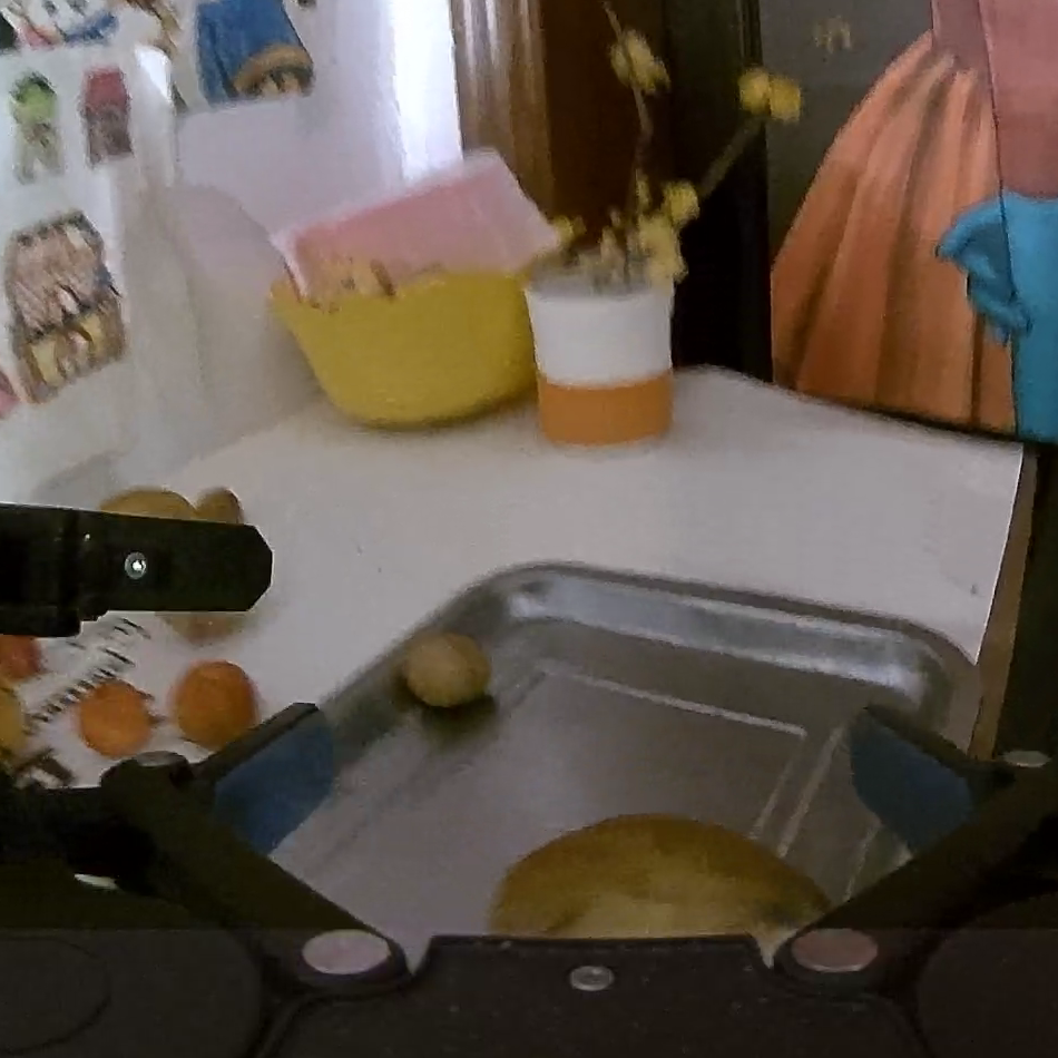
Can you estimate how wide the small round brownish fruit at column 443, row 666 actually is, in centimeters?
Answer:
3.2
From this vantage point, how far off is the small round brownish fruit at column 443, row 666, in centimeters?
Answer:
28.6
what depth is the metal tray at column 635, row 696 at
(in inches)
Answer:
11.5
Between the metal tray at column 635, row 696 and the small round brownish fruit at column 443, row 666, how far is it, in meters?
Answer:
0.069
